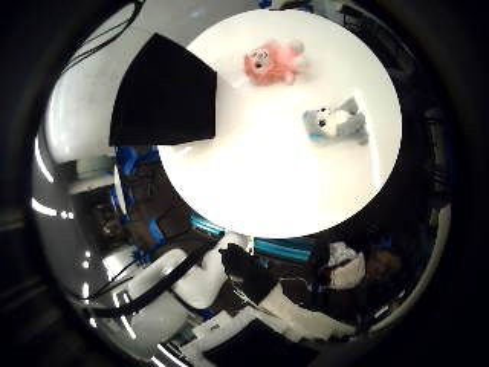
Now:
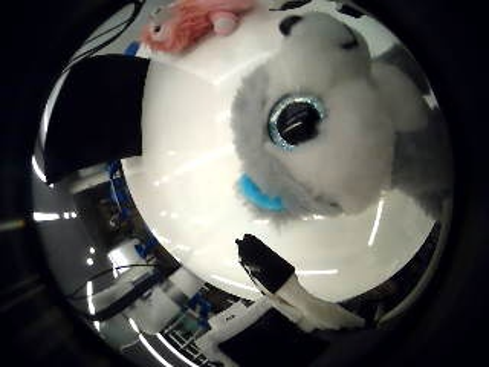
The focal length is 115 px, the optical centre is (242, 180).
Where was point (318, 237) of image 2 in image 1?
[329, 163]
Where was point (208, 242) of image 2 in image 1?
[275, 183]
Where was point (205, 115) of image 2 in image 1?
[283, 119]
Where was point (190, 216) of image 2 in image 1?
[264, 169]
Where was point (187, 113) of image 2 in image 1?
[271, 117]
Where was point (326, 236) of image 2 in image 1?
[331, 162]
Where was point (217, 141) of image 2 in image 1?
[289, 129]
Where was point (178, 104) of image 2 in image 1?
[263, 111]
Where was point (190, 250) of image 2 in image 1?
[252, 200]
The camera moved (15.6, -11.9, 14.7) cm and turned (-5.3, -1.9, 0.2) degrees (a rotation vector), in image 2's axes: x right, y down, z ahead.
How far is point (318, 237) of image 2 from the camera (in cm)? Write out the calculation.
Match in image 1: (329, 163)
Lens distortion: too large to triangulate
Depth ≈ 8.6 cm
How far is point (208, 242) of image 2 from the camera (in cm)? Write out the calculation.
Match in image 1: (275, 183)
Lens distortion: too large to triangulate
Depth ≈ 16.4 cm
